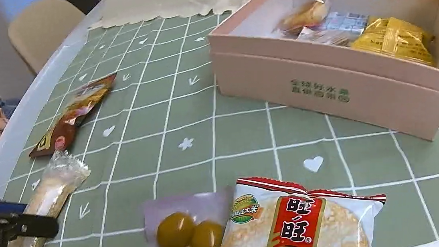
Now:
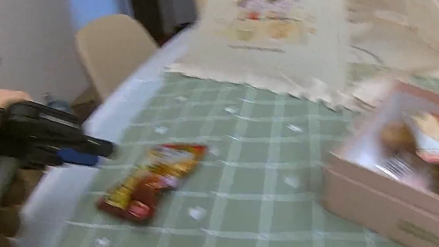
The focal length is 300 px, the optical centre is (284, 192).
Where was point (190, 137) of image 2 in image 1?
[106, 74]
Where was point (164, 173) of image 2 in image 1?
[80, 107]
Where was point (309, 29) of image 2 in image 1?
out of view
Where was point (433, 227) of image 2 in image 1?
[327, 79]
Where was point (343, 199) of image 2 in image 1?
[235, 77]
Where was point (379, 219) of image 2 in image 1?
[273, 87]
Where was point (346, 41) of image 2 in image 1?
out of view
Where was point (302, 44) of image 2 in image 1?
out of view
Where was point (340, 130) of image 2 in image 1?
hidden
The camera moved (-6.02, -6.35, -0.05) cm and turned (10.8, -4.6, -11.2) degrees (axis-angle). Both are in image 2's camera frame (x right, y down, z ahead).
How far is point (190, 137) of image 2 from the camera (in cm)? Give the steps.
Match in image 1: (106, 74)
Lens distortion: too large to triangulate
Depth ≈ 38.5 cm
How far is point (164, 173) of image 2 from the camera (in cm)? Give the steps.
Match in image 1: (80, 107)
Lens distortion: too large to triangulate
Depth ≈ 31.1 cm
